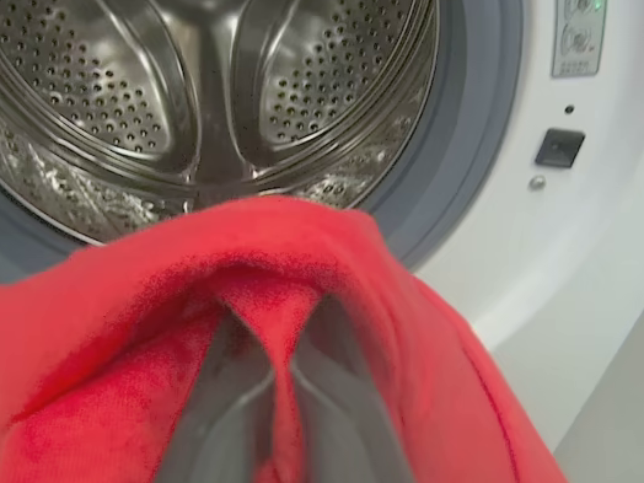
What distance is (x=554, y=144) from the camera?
0.35 metres

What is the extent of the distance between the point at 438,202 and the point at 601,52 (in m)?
0.11

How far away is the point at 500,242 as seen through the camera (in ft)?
1.26

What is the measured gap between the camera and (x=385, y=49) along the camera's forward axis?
708mm

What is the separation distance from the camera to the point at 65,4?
2.059 ft

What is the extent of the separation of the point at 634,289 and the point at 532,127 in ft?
0.44

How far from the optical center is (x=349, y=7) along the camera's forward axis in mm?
671

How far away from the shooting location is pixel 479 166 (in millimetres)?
349

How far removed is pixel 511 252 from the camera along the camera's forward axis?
38.8cm

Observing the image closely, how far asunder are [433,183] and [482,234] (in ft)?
0.17

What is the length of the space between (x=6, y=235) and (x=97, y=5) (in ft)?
1.18

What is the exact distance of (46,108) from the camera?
68.1cm

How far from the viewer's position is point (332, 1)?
66.4 centimetres

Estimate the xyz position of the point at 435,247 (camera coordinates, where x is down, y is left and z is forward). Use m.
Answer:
(0.004, -0.070, 0.381)

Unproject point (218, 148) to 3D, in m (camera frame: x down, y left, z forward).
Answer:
(-0.113, 0.127, 0.737)

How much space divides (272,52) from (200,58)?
7.9 centimetres

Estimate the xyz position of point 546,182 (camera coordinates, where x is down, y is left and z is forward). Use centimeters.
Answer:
(-3.4, -13.0, 36.1)

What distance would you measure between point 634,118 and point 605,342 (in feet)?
0.53
